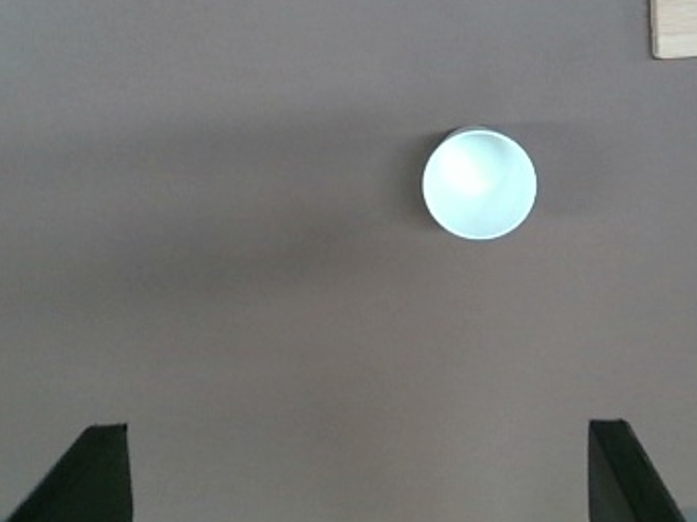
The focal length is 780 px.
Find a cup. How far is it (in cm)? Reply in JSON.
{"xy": [479, 177], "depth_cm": 59.6}
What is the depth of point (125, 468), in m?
0.15
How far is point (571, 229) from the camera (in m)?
0.62
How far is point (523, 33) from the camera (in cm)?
58.7
